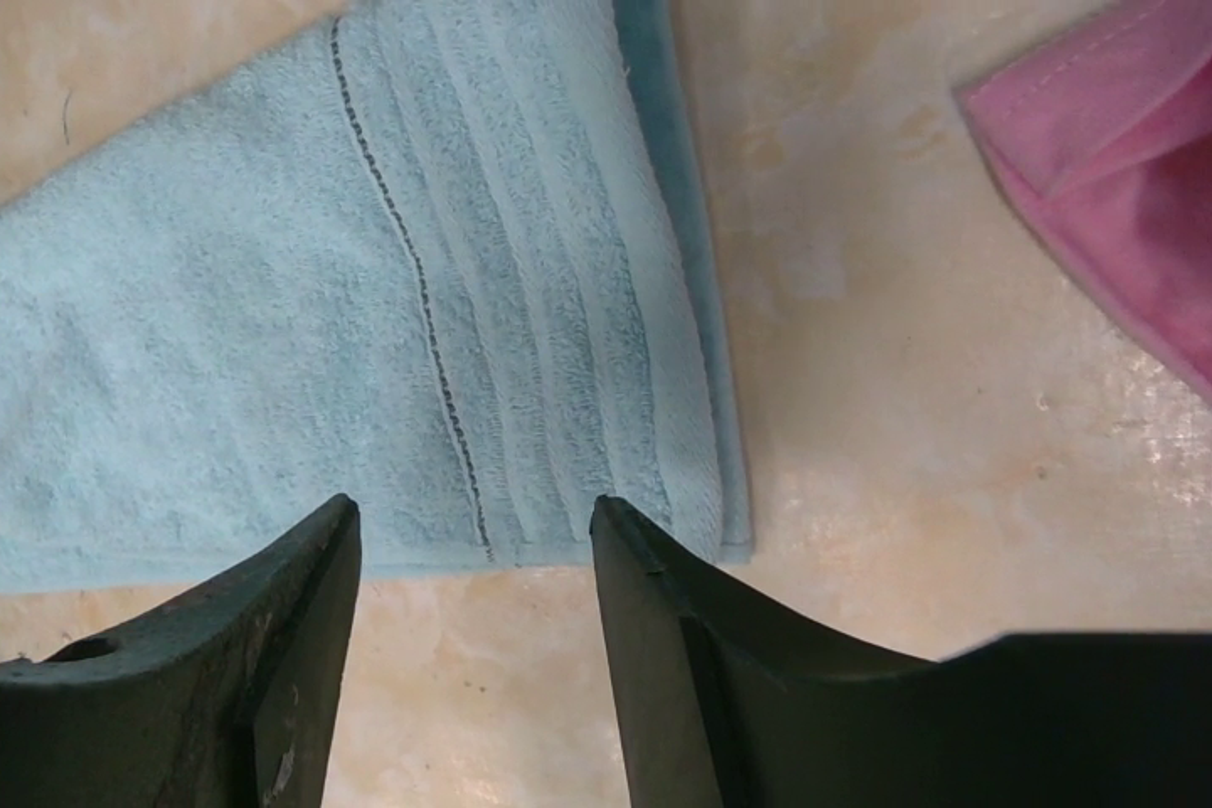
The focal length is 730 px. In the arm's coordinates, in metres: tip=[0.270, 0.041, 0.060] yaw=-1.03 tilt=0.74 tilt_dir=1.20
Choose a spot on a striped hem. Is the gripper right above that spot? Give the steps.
Striped hem: at (544, 320)
Spot straight below the gripper: (572, 441)
Offset right in the image ≈ -0.008 m
Offset up in the image ≈ 0.032 m
Image right, in the arm's axes = (cos(yaw), sin(yaw)) = (cos(-1.03), sin(-1.03)) = (0.515, -0.857)
Image up, in the arm's axes = (-sin(yaw), cos(yaw)) = (0.857, 0.515)
Move = offset right × image right + offset up × image up = -0.008 × (0.515, -0.857) + 0.032 × (0.857, 0.515) = (0.023, 0.023) m
Goal = tip + move = (0.270, 0.041) + (0.023, 0.023) = (0.293, 0.064) m
Length of the move = √(0.023² + 0.023²) = 0.033 m
Lined up (within 0.02 m)? 0.033 ≥ 0.02, so no
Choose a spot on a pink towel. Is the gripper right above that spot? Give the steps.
Pink towel: at (1118, 186)
Spot straight below the gripper: (572, 441)
Offset right in the image ≈ 0.098 m
Offset up in the image ≈ 0.065 m
Image right, in the arm's axes = (cos(yaw), sin(yaw)) = (cos(-1.03), sin(-1.03)) = (0.515, -0.857)
Image up, in the arm's axes = (-sin(yaw), cos(yaw)) = (0.857, 0.515)
Move = offset right × image right + offset up × image up = 0.098 × (0.515, -0.857) + 0.065 × (0.857, 0.515) = (0.106, -0.051) m
Goal = tip + move = (0.270, 0.041) + (0.106, -0.051) = (0.376, -0.010) m
Length of the move = √(0.106² + (-0.051)²) = 0.118 m
Lined up (within 0.02 m)? 0.118 ≥ 0.02, so no
